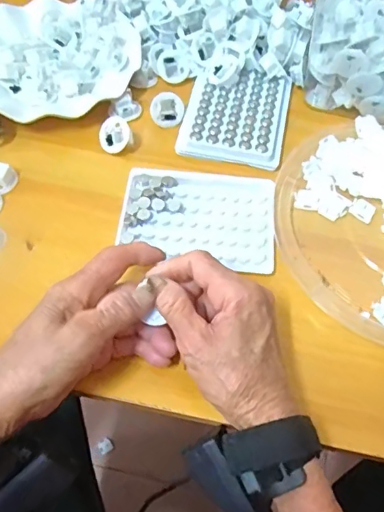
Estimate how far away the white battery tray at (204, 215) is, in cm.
42.3
